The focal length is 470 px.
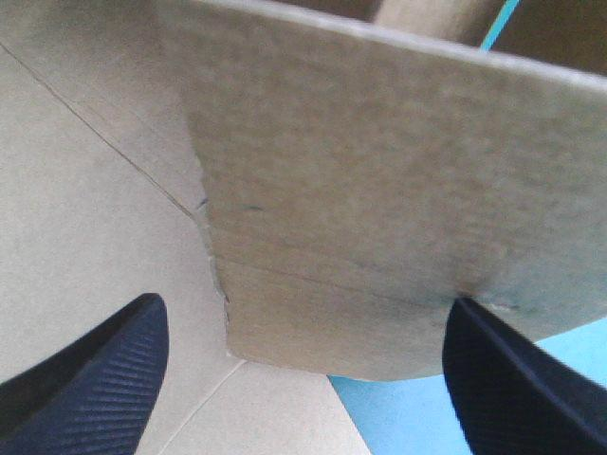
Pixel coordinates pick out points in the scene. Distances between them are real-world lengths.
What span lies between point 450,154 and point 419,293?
2.26 inches

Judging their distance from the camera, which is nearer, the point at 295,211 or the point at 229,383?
the point at 295,211

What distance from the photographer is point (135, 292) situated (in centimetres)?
24.4

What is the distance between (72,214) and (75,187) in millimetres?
16

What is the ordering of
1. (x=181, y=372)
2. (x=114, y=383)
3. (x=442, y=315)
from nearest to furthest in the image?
(x=114, y=383) → (x=442, y=315) → (x=181, y=372)

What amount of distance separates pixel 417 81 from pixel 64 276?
0.767ft

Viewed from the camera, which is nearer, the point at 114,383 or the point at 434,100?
the point at 434,100

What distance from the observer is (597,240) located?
89mm

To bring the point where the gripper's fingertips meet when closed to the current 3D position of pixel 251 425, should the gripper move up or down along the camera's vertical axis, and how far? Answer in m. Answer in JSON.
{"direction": "down", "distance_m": 0.074}

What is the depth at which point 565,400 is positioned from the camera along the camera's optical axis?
7.5 cm

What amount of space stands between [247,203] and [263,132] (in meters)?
0.02

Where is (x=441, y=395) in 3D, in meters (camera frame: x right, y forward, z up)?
(0.071, 0.240, -0.097)

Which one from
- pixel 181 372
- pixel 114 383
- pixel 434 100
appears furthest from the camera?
pixel 181 372

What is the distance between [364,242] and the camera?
104 millimetres

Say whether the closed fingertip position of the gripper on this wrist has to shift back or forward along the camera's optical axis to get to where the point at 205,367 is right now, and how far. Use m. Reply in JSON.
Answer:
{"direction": "forward", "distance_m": 0.112}

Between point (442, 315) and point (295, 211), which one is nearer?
point (295, 211)

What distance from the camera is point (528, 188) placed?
0.258 feet

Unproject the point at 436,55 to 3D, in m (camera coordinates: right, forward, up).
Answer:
(0.017, 0.060, 0.019)

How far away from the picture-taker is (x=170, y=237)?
0.26m

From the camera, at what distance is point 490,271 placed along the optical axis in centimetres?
10.6

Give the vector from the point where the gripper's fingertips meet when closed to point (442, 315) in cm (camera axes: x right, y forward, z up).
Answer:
(3.8, 1.0, 0.1)

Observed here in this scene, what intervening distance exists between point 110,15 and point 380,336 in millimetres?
264

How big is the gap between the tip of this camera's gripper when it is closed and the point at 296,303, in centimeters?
2.3

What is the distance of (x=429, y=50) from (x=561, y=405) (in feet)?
0.19

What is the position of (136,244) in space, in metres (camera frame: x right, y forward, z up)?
(-0.089, 0.253, -0.021)

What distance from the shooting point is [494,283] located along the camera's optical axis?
11.1cm

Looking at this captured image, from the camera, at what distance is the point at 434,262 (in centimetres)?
10.6
